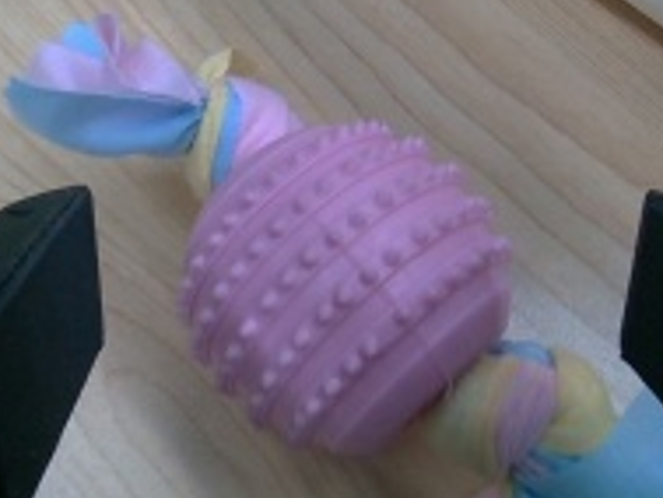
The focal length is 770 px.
Operator: Is the gap between the camera and the spot at pixel [12, 433] smaller than 60 millimetres? (yes/no)
Robot: no
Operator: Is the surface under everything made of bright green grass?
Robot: No, it's a light wood-grain surface.
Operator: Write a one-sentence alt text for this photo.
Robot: A bumpy pink ball with knotted pastel fabric at both ends lies on a wood-grain surface between two dark gripper jaws.
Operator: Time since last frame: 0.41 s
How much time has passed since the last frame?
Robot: It has been 0.41 s since the last frame.
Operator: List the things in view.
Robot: Pink bumpy ball, knotted pastel fabric, wood-grain surface, black gripper jaws
